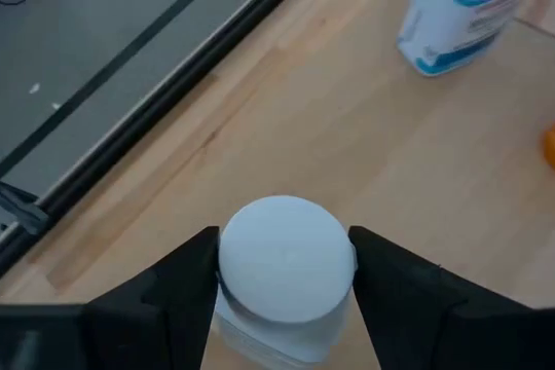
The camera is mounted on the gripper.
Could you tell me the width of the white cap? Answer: 3.6 cm.
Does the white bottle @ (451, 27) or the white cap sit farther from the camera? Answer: The white bottle.
